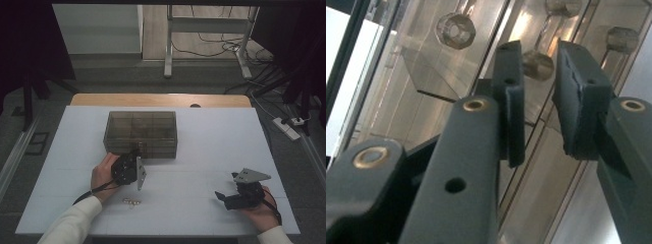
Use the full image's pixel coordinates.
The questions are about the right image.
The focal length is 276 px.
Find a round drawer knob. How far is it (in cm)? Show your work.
Location: (537, 68)
Opposite edges: (538, 52), (538, 80)
Span in the image = 80 − 52 = 28 px
Actual span ≈ 1.0 cm
Depth = focal length × actual span ÷ span in the image = 276 × 1.0 ÷ 28 = 9.9 cm
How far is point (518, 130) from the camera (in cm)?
8.2
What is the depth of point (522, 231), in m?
0.132
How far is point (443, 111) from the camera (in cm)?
9.2
